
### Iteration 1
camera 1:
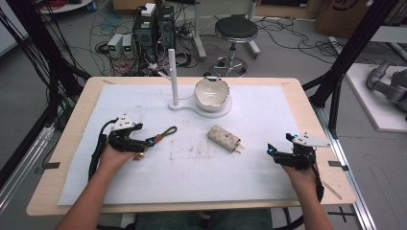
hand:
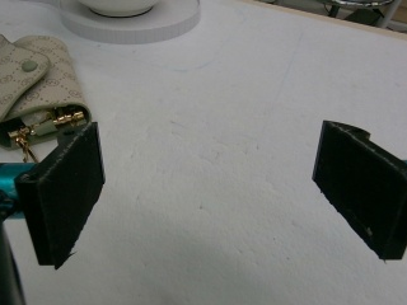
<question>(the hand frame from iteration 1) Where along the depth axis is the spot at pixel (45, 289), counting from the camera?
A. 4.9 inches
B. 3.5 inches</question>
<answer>A</answer>

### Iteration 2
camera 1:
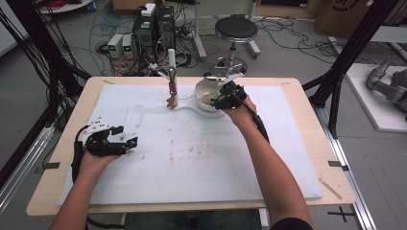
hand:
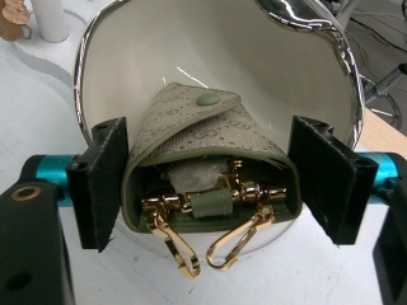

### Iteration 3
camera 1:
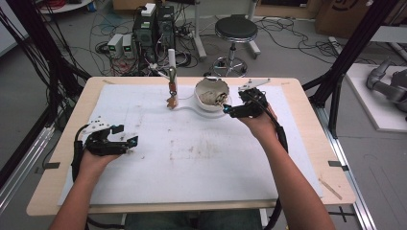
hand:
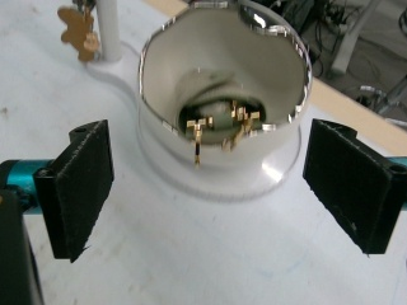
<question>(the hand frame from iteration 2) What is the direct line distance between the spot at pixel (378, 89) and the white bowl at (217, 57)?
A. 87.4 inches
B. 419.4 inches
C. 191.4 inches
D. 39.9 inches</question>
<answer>D</answer>
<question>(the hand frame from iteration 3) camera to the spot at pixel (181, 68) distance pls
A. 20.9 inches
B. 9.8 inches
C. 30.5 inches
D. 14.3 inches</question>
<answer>B</answer>
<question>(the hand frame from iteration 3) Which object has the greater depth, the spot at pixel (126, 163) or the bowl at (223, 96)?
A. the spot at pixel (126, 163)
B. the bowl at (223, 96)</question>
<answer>A</answer>
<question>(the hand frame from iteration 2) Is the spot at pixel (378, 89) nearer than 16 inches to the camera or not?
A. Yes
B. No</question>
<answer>B</answer>
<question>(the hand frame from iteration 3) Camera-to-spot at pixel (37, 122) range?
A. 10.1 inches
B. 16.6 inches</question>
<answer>A</answer>
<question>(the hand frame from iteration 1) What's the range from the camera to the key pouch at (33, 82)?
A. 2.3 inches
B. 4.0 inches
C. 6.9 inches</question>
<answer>C</answer>
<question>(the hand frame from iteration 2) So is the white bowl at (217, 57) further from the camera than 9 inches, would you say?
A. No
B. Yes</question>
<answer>A</answer>
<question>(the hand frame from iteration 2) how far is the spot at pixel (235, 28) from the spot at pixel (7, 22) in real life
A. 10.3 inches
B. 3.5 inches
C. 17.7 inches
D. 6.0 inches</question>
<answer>D</answer>
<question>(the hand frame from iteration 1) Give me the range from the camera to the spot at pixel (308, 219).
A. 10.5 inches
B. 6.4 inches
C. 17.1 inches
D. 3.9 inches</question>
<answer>B</answer>
